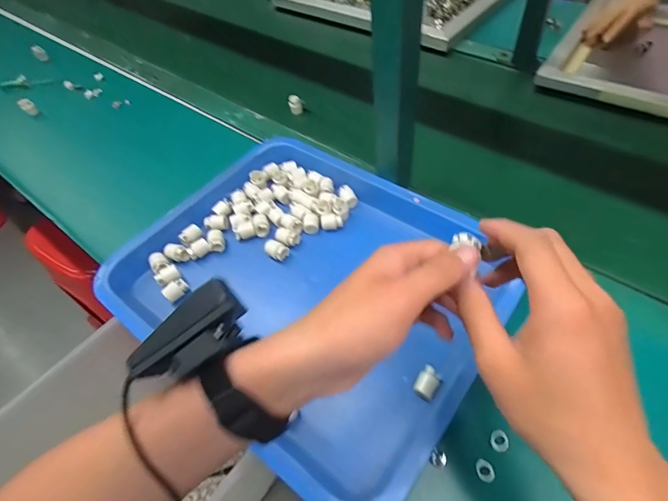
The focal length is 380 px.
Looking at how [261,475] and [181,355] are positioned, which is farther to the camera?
[261,475]

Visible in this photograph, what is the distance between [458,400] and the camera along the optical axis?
13.17 inches

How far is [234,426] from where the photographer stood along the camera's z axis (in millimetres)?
227

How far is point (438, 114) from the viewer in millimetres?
742

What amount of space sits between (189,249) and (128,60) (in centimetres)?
68.9

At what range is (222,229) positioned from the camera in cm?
54.4

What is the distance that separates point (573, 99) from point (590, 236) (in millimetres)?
260

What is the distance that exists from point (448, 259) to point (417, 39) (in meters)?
0.27

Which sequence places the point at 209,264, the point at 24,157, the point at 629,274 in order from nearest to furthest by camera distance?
the point at 209,264, the point at 629,274, the point at 24,157

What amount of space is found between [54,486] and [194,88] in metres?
0.72

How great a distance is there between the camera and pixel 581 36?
0.73 m

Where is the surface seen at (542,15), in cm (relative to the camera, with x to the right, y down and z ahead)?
(37.6, -42.2, 65.1)

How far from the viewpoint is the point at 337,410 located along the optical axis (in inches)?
15.80

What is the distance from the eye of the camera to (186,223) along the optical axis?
547mm

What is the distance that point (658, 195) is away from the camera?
626 mm

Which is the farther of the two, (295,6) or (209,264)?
(295,6)

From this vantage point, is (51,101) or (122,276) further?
(51,101)

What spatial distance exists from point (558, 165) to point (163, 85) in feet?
2.75

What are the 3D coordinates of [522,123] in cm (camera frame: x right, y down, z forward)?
(37.5, -25.1, 71.7)

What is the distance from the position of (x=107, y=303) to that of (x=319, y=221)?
283 mm

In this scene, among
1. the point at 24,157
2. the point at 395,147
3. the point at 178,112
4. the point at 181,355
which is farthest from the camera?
the point at 178,112

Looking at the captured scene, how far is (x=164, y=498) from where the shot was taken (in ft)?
0.89

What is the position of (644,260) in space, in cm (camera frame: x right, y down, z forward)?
(56.4, 1.9, 63.9)
